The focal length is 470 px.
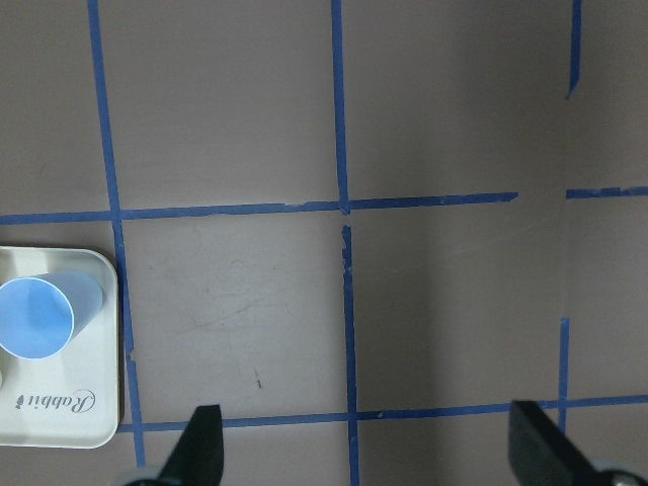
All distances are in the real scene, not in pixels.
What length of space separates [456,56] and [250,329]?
359 millimetres

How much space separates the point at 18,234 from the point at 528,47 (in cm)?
56.2

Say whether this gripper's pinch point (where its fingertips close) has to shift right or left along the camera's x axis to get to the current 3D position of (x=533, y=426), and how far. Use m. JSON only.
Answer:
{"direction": "right", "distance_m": 0.044}

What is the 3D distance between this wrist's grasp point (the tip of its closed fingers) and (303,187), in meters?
0.35

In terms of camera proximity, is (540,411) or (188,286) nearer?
(540,411)

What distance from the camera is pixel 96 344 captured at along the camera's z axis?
0.51 meters

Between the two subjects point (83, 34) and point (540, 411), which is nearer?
point (540, 411)

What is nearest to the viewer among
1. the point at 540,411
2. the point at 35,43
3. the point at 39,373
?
the point at 540,411

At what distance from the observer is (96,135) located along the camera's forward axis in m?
0.48

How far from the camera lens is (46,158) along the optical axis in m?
0.48

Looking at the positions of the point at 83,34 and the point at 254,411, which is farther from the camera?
the point at 254,411

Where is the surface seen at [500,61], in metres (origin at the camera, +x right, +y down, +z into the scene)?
(0.178, -0.188, 0.481)

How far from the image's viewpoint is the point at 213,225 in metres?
0.50

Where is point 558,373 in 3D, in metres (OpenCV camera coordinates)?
(0.263, 0.146, 0.533)

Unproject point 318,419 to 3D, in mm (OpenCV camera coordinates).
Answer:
(-10, 198, 531)

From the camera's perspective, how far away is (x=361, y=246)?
0.50 metres

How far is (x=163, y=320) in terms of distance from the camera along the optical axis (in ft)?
1.67

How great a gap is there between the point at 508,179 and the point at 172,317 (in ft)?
1.28

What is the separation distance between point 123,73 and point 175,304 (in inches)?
9.54

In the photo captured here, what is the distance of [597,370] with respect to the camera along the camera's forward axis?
0.53m

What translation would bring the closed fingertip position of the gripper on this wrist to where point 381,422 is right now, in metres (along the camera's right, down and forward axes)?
(0.049, 0.145, 0.374)

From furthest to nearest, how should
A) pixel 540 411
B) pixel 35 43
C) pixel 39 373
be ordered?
pixel 39 373 → pixel 35 43 → pixel 540 411

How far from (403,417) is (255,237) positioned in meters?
0.26

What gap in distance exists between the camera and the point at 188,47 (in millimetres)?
469

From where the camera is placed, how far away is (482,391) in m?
0.53

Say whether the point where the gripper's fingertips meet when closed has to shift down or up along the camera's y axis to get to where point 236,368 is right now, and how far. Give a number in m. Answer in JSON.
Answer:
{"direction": "down", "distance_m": 0.079}

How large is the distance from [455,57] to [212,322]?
37.7cm
